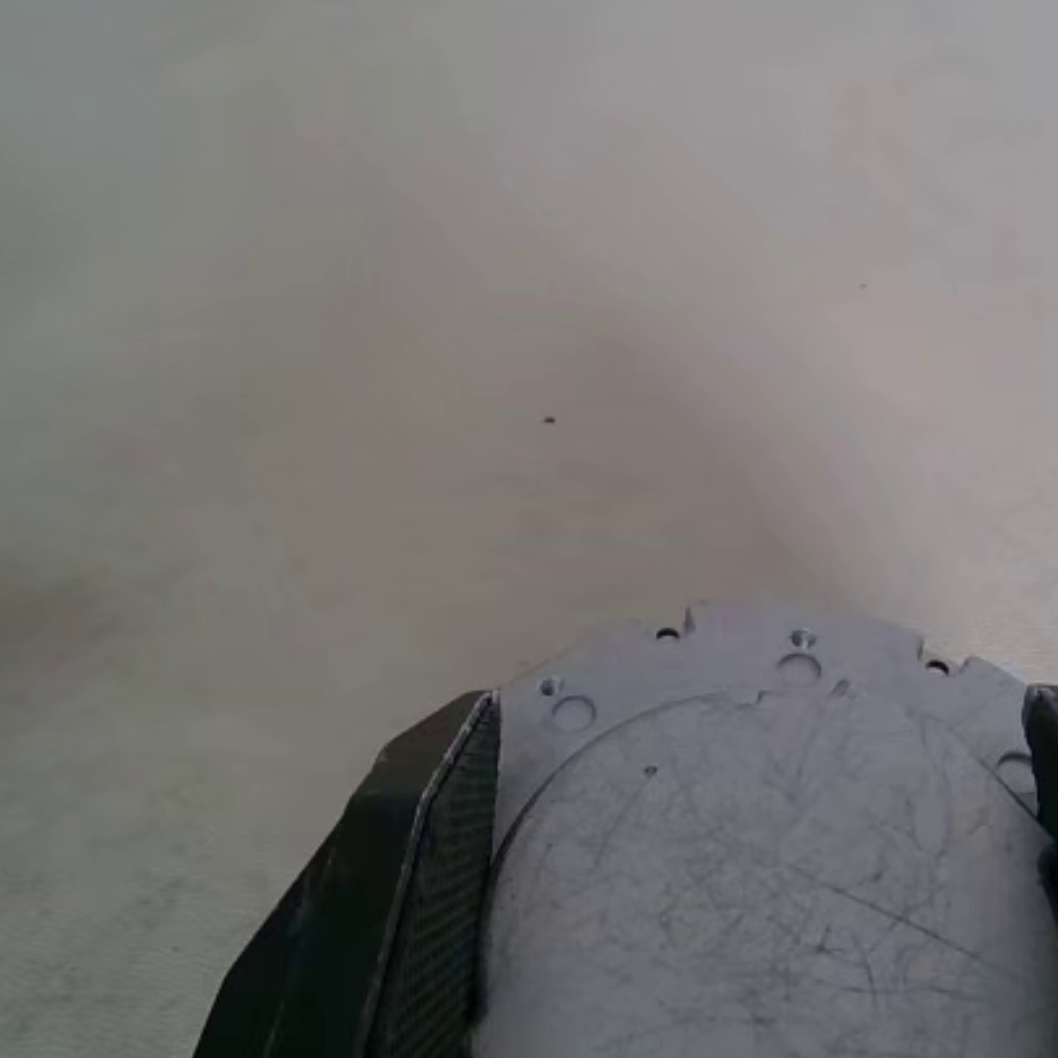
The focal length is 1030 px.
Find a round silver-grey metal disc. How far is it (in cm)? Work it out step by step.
Position in the image: (777, 973)
Edge pixels: (493, 902), (1046, 902)
Size in the image = 1046 - 493 = 553 px
Real size ≈ 4.8 cm
Depth = focal length × real size / size in the image = 1030 × 4.8 / 553 = 8.9 cm
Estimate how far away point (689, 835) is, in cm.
9.3
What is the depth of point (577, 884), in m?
0.091
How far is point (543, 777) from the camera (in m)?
0.100
